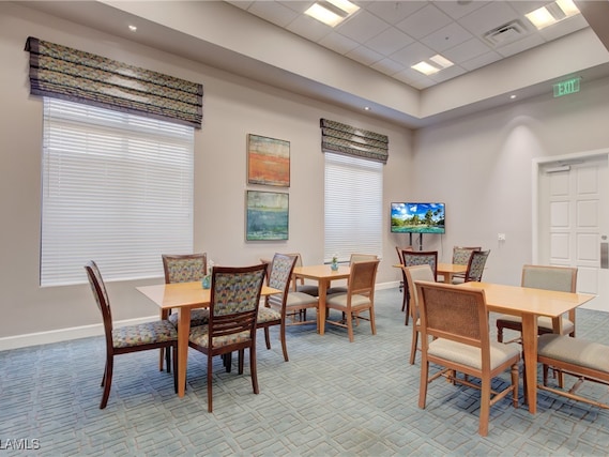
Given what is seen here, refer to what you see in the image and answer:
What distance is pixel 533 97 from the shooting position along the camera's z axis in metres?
5.88

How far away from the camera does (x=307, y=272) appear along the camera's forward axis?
170 inches

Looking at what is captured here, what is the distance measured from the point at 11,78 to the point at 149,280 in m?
2.65

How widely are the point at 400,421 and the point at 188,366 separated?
198cm

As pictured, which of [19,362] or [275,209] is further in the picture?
[275,209]

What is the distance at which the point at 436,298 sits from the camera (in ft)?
7.39

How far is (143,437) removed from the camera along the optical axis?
2.11 meters

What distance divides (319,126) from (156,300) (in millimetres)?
4514

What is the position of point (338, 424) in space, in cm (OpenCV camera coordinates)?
(23, 133, 226)

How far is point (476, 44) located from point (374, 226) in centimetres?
363

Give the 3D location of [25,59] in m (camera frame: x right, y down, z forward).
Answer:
(-3.00, -1.82, 3.62)

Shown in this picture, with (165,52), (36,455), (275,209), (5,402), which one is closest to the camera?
(36,455)

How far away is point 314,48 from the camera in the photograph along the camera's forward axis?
5287 millimetres

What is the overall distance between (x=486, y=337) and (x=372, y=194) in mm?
5278

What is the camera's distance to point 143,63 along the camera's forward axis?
14.2ft

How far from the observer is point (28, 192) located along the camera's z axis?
3.65 meters

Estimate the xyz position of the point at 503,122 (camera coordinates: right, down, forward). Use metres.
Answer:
(3.79, -2.01, 6.28)

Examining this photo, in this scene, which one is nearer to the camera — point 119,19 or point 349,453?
point 349,453

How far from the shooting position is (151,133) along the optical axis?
4.47 meters

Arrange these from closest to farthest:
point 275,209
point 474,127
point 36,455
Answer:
point 36,455, point 275,209, point 474,127

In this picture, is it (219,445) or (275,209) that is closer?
(219,445)

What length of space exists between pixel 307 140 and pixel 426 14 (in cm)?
256

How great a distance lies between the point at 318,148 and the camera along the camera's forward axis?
614 cm
